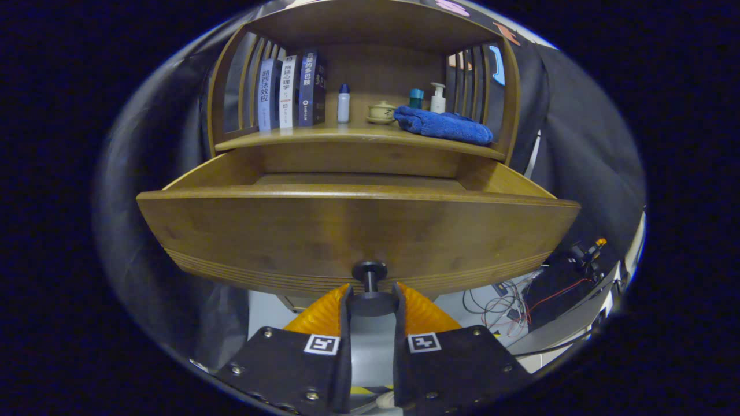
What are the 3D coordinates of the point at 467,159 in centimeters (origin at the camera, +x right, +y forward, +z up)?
(21.9, 39.0, 15.4)

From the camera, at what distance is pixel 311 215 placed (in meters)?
0.114

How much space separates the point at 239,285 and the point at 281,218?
132 mm

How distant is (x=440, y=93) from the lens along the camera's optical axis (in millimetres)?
421

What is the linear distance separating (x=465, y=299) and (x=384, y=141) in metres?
0.835

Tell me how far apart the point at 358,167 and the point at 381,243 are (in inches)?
12.78

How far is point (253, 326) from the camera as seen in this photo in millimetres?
525

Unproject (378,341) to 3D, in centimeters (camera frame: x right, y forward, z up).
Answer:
(1.4, 51.6, -49.6)

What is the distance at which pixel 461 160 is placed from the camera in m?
0.413

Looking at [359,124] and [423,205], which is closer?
[423,205]

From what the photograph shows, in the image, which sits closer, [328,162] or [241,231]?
[241,231]

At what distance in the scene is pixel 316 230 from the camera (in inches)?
4.81

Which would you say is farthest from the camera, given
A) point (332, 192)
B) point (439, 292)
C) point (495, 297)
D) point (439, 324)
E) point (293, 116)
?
point (495, 297)

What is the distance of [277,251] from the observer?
0.132m

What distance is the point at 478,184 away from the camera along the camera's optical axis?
360mm

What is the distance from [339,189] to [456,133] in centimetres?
29.2

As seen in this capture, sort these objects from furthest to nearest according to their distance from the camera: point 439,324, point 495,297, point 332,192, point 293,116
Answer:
point 495,297, point 293,116, point 332,192, point 439,324

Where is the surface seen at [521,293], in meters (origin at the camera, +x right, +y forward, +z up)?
(0.810, 0.713, -0.488)

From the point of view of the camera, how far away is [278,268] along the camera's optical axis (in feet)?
0.476

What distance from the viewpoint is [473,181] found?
376 millimetres

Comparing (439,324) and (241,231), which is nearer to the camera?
(439,324)

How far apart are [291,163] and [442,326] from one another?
441mm

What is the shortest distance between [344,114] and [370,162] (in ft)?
0.618
